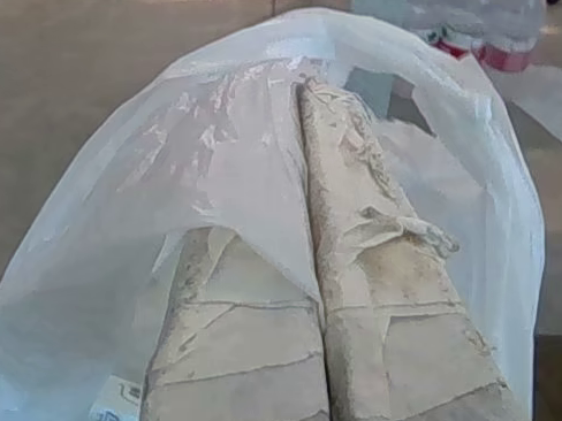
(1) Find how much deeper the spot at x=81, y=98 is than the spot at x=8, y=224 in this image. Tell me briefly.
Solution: Looks like 14.7 cm.
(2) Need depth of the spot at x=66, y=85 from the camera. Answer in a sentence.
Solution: That's 105.8 cm.
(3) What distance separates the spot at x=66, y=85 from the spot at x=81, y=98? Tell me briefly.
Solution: Close to 3.9 cm.
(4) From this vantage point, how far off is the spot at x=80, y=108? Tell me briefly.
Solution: Roughly 102.7 cm from the viewpoint.
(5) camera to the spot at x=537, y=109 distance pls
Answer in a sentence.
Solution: The depth is 106.1 cm.
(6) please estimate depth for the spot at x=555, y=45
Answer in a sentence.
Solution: It's 115.8 cm away.
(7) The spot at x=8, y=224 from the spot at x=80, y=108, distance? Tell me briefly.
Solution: approx 21.5 cm
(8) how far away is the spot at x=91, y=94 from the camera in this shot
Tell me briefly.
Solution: Around 104.9 cm.
